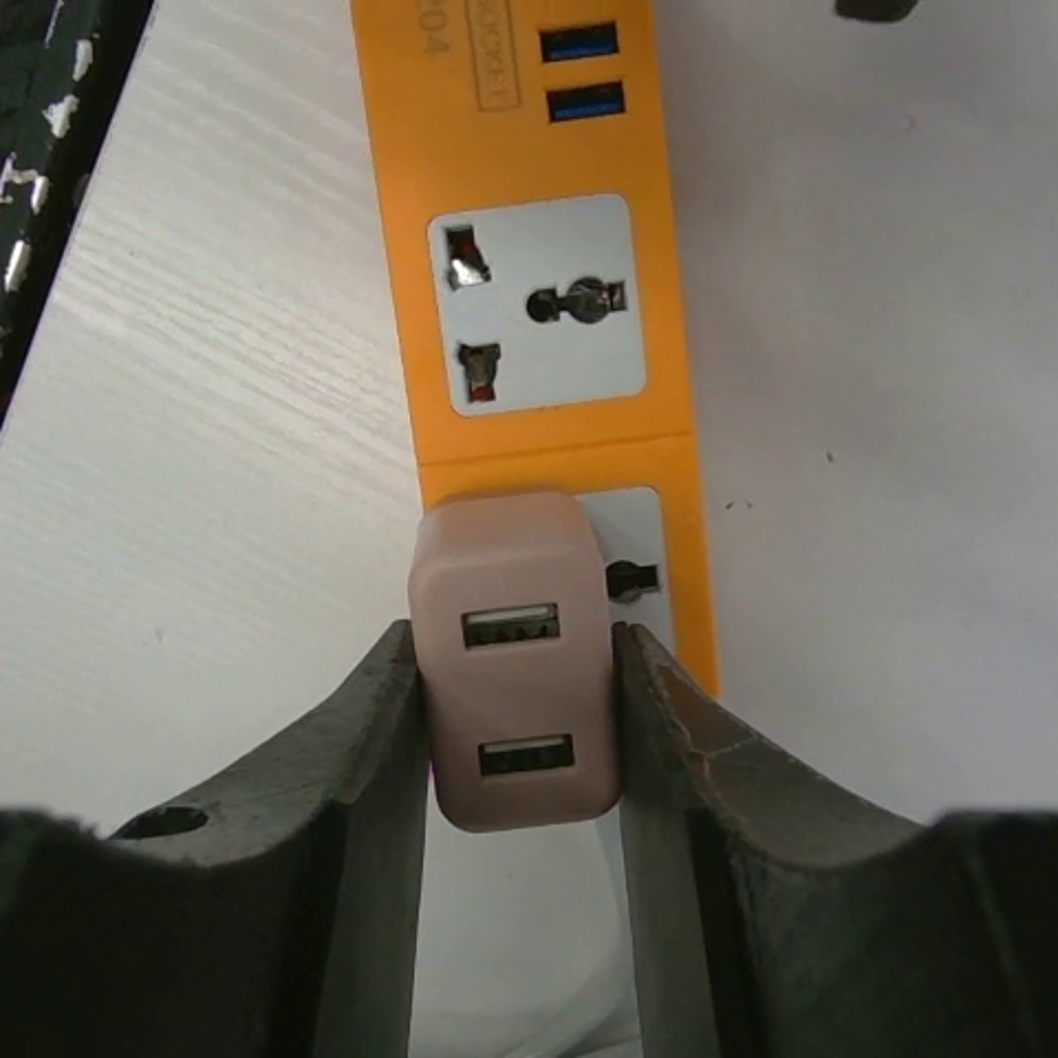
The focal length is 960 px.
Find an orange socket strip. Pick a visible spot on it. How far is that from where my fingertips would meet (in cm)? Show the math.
Where the fingertips would meet: pixel (522, 640), depth ~ 15.0 cm
Orange socket strip: pixel (530, 265), depth ~ 15.8 cm
Ahead = object depth - fingertip depth = 15.8 - 15.0 = 0.8 cm
Right of the fingertips ~ 0.1 cm
Down from the fingertips ~ -6.1 cm
Total distance = sqrt(ahead**2 + right**2 + down**2) = sqrt(0.8**2 + 0.1**2 + (-6.1)**2) = 6.2 cm
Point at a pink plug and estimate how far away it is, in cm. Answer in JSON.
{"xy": [512, 662], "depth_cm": 12.6}
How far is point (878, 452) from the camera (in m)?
0.211
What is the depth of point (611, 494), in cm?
16.6
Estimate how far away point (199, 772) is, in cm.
23.8
